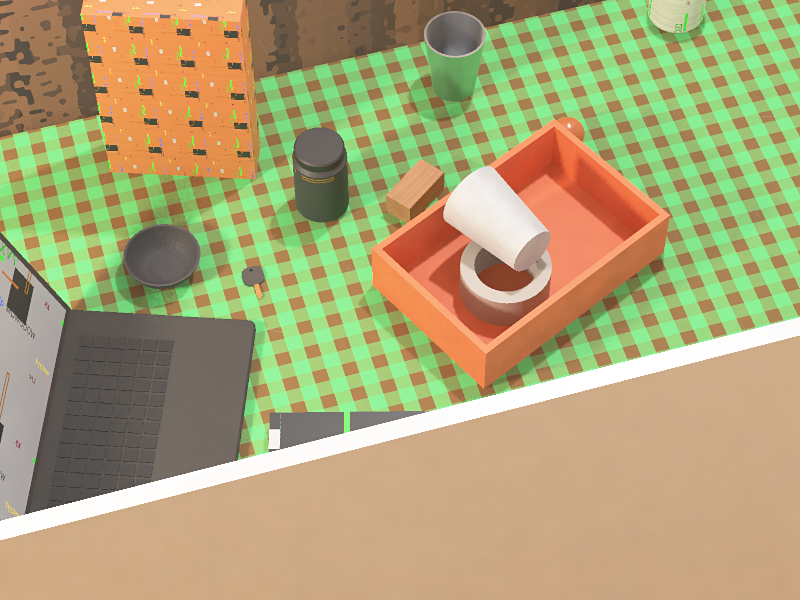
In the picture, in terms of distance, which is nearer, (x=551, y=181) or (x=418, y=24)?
(x=551, y=181)

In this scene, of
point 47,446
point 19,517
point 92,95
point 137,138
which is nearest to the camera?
point 19,517

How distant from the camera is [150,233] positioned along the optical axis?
2583mm

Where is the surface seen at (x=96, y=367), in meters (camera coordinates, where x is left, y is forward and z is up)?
(0.357, 2.484, -0.079)

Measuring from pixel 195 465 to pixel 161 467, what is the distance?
0.039 m

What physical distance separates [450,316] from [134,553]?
0.550 m

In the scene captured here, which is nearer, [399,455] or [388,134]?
[399,455]

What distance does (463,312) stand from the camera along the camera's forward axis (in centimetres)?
253.8

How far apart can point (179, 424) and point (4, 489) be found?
0.725 feet

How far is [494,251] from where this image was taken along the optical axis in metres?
2.485

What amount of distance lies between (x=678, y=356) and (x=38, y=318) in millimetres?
793

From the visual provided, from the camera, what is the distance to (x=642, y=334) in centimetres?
252.2

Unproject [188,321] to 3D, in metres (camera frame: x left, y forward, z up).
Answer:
(0.253, 2.522, -0.026)

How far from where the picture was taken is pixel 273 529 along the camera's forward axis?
82.77 inches

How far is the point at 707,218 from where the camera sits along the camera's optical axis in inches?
103.17

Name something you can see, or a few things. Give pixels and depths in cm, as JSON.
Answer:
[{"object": "jar", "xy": [320, 175], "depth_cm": 253.9}, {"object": "cup", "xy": [454, 53], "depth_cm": 273.6}]

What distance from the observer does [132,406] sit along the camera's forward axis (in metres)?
2.454

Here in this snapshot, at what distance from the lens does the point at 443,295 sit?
100.49 inches
